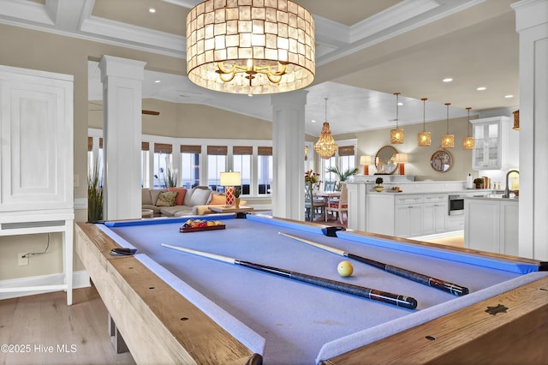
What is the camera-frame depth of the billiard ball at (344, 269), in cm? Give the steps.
Opposite edges: (345, 260), (345, 277)
True span across the line of sight ≈ 6.3 cm
Apparent span = 277 - 260 = 17 px
Focal length ≈ 360 px
Distance from the camera = focal length · true span / apparent span = 360 · 6.3 / 17 = 133.4 cm
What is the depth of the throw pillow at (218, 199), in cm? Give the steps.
Opposite edges: (209, 200), (225, 200)
True span across the line of sight ≈ 35.6 cm
Apparent span = 225 - 209 = 16 px
Distance from the camera = focal length · true span / apparent span = 360 · 35.6 / 16 = 801.0 cm
